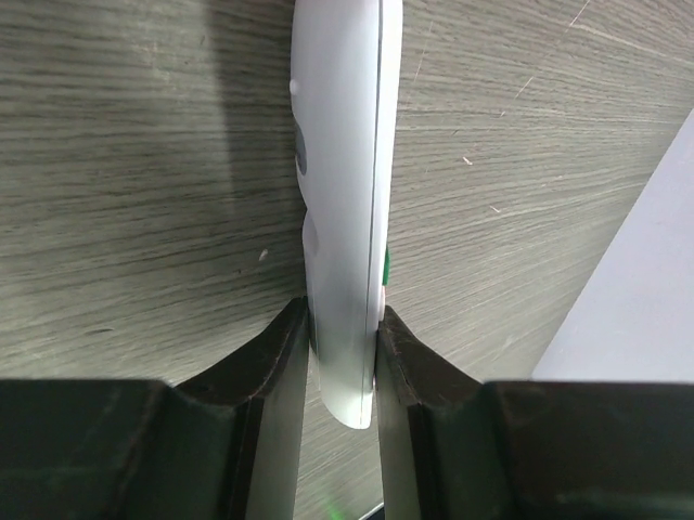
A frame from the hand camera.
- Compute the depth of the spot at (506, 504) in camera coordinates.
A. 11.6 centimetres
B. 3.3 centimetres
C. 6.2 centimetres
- B. 3.3 centimetres
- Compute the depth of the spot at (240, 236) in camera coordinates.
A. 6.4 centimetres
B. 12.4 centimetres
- B. 12.4 centimetres
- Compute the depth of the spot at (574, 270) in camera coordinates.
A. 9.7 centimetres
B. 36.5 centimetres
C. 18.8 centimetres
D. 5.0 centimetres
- B. 36.5 centimetres
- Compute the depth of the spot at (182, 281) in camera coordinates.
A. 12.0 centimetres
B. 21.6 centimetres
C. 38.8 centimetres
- A. 12.0 centimetres
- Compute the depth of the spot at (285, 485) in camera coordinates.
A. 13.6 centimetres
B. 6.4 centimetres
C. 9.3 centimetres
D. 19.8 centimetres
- C. 9.3 centimetres
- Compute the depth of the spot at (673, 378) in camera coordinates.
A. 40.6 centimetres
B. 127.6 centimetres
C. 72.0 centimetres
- A. 40.6 centimetres
